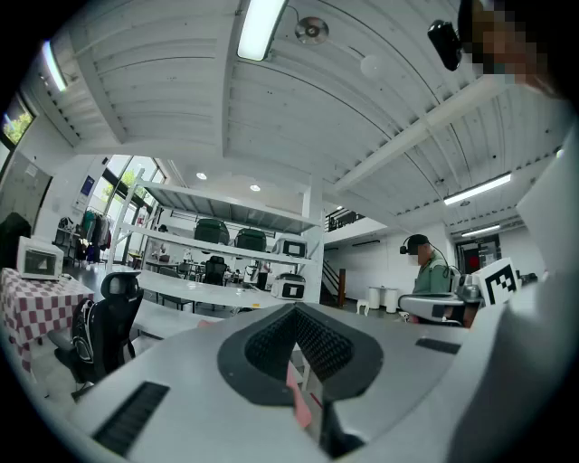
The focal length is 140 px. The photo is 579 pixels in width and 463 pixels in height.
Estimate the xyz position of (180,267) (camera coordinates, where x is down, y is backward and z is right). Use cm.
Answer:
(102.3, -330.2, -324.4)

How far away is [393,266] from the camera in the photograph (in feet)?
11.311

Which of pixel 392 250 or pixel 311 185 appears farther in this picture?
pixel 392 250

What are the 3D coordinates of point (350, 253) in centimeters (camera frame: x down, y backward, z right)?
(81.7, -496.4, 229.6)

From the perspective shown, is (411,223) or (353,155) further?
(411,223)

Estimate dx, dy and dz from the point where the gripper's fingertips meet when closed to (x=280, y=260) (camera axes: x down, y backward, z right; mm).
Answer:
(195, -1061, -95)

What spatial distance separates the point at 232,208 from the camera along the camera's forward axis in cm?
131.4

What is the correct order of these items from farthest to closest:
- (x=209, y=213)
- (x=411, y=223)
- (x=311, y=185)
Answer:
(x=411, y=223) → (x=311, y=185) → (x=209, y=213)

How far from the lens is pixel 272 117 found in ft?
4.028

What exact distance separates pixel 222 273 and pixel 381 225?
4.103 m

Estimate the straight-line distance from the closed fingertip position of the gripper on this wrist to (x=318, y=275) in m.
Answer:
1.250

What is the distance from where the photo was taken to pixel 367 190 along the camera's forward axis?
221.3 cm

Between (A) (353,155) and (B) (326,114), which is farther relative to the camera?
(A) (353,155)

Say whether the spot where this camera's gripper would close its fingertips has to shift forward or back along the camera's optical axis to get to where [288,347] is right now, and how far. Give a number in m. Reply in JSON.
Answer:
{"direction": "back", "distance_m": 0.028}

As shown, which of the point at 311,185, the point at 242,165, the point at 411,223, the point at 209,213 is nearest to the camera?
the point at 209,213

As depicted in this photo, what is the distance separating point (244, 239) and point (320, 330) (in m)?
1.286

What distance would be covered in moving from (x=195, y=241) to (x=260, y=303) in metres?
0.710

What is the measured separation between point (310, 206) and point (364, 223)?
2592 mm

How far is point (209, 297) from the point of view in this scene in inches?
35.27

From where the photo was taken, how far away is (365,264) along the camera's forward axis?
4.311 metres

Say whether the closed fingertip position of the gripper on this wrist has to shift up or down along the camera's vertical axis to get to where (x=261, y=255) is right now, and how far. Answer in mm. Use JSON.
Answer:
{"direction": "down", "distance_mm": 139}

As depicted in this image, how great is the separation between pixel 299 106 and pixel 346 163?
100.7cm

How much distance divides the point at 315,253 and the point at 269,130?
1556 mm

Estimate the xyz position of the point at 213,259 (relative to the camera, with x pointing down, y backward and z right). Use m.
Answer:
(0.612, -2.860, -1.766)

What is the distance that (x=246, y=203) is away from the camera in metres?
1.159

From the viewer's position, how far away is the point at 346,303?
414.8cm

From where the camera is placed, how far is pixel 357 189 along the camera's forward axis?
224.8 cm
